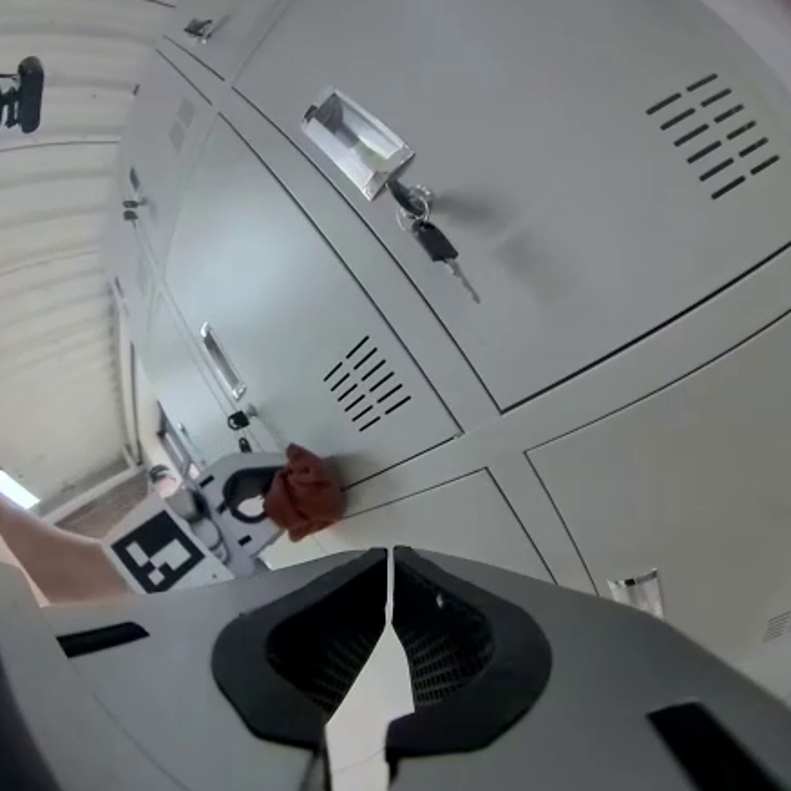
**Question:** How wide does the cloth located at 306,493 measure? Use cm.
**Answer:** 7.2

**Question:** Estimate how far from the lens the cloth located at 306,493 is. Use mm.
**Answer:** 240

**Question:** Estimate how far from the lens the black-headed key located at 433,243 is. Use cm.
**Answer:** 12.0

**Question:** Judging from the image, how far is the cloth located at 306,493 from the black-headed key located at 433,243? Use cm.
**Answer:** 21.7

